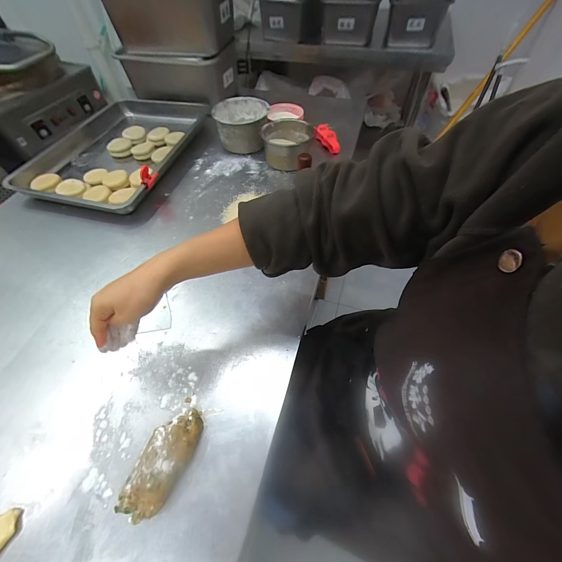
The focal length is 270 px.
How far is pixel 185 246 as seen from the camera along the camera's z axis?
0.30m

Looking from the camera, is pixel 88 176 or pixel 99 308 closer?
pixel 99 308

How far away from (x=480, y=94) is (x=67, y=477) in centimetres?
212.6

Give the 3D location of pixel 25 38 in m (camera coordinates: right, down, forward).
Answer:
(-1.194, -1.134, 1.269)

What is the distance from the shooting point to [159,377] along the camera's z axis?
41.9cm

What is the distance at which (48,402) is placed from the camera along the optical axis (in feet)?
1.32

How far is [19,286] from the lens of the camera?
520 millimetres

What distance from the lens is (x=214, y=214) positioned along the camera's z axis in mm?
624

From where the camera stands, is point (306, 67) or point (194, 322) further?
point (306, 67)

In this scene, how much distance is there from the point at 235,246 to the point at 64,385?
360mm

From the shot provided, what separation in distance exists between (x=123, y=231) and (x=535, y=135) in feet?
2.14

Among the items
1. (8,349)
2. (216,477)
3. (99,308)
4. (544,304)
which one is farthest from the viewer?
(8,349)

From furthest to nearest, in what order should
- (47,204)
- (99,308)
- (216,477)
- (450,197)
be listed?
(47,204), (216,477), (99,308), (450,197)

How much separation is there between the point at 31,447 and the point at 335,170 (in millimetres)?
531

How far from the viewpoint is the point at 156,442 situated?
34.3 centimetres

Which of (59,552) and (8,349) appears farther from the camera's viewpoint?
(8,349)

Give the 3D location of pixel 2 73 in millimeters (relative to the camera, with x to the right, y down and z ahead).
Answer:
(-1195, -891, 1168)

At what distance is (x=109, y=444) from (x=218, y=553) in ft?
0.64

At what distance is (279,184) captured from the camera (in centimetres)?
68.7

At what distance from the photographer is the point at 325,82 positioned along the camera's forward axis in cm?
170.3

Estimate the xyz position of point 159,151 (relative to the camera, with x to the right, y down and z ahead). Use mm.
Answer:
(-319, -339, 714)

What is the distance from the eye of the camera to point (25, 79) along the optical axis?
123.0 centimetres

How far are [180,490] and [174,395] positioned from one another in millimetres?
117
